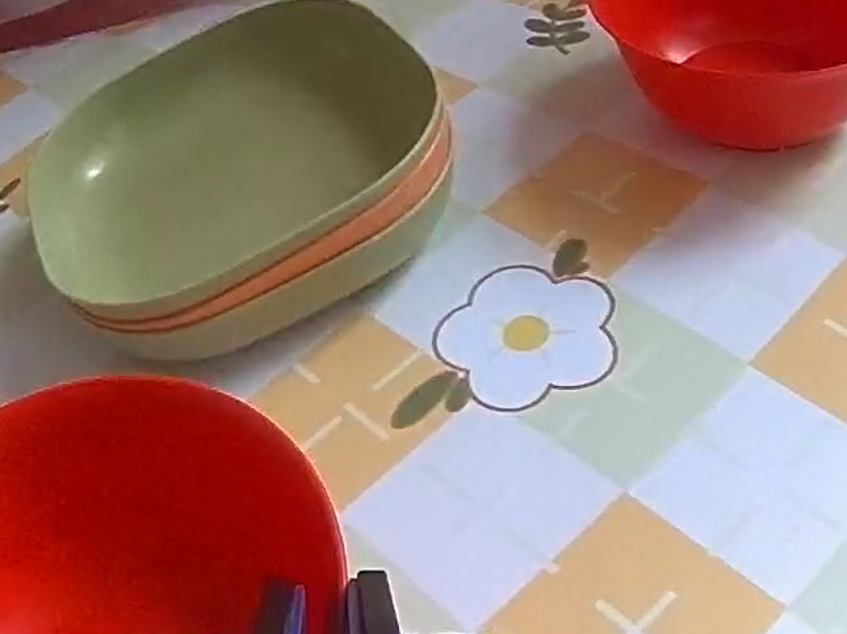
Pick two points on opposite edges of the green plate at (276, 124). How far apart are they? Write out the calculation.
Real size ≈ 15.3 cm
Edges: (41, 258), (410, 47)
Size in pixels = √((410 − 41)² + (258 − 47)²) = 425 px
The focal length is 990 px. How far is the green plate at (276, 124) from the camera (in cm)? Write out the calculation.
Distance = focal length × real size ÷ size in pixels = 990 × 15.3 ÷ 425 = 35.6 cm
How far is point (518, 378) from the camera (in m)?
0.296
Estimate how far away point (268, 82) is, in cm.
39.4
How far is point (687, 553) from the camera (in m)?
0.244
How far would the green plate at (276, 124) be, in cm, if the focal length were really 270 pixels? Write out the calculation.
Distance = focal length × real size ÷ size in pixels = 270 × 15.3 ÷ 425 = 9.7 cm
